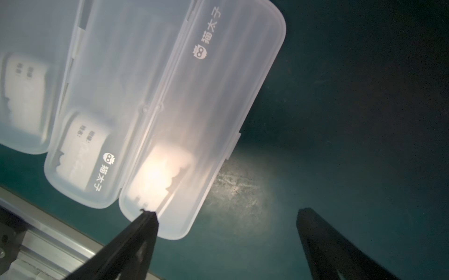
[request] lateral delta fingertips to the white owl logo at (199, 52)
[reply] Left: 2.3 centimetres
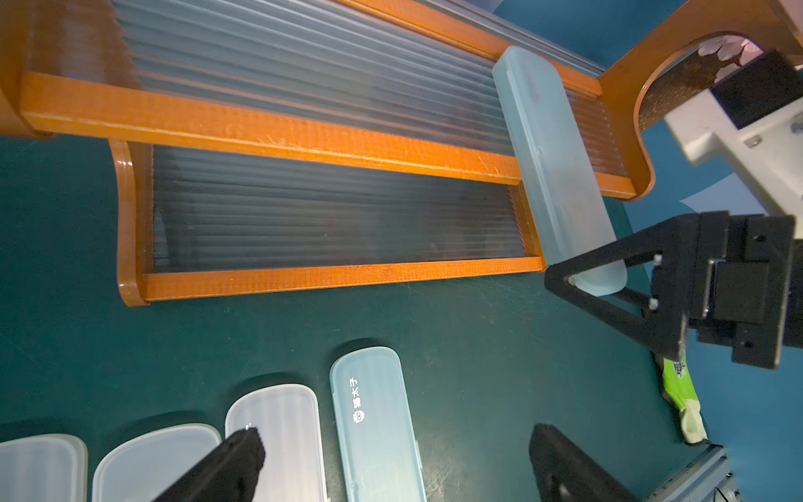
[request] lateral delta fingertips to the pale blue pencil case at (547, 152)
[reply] Right: 12.0 centimetres
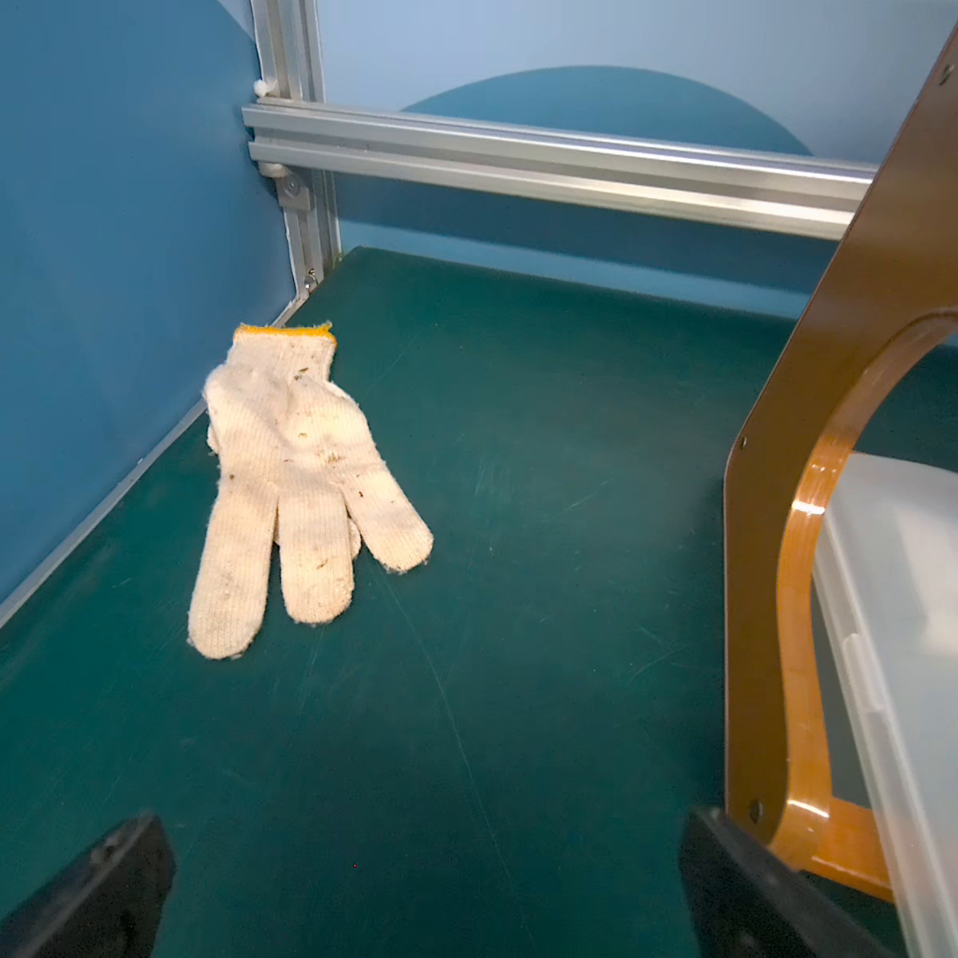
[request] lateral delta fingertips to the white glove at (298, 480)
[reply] Left: 5.8 centimetres
